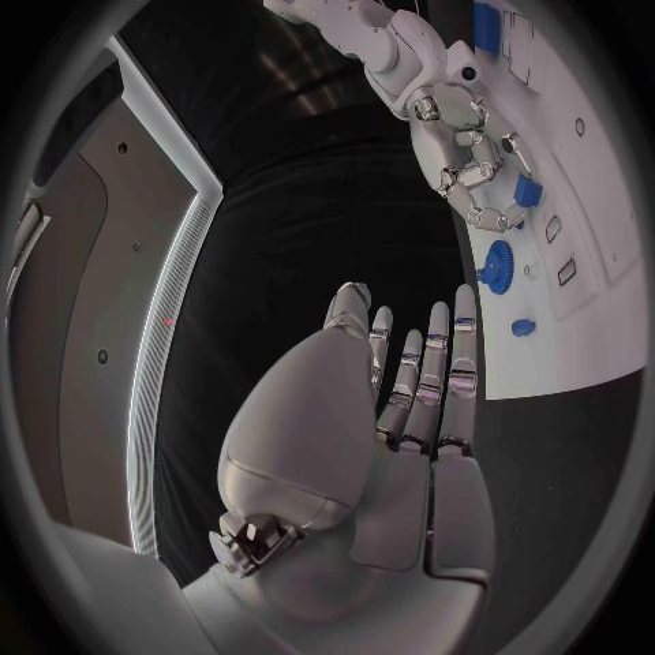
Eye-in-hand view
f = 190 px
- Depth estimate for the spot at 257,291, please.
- 82.0 cm
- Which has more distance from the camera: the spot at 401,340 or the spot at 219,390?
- the spot at 219,390
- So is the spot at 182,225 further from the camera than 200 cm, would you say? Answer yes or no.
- no
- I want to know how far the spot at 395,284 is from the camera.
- 61.2 cm
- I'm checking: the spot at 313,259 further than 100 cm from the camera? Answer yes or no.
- no
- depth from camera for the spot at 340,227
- 75.6 cm
